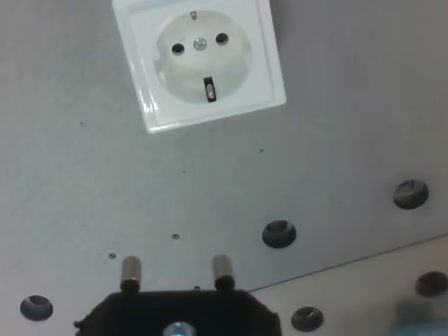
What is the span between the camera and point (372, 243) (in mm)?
422

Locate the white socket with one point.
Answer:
(197,39)

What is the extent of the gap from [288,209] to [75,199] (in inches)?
4.37

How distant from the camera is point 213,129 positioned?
0.38 meters

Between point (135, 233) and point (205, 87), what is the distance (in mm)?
113

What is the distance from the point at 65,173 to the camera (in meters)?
0.38

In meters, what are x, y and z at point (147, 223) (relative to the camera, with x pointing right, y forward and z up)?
(-0.040, 0.403, -0.029)

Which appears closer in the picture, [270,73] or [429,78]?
[270,73]

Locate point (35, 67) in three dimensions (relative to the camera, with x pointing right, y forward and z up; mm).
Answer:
(-89, 357, 48)

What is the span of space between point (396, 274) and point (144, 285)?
0.454 feet

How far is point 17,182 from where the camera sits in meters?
0.38

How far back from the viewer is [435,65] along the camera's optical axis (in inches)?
14.80

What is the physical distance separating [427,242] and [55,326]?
0.21 meters

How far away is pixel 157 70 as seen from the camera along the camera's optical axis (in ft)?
1.03

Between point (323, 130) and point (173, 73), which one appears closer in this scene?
point (173, 73)

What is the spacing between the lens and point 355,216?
413 millimetres

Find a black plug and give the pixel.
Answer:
[178, 324]

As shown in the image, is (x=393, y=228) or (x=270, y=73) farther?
(x=393, y=228)

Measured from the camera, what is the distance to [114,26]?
0.35m
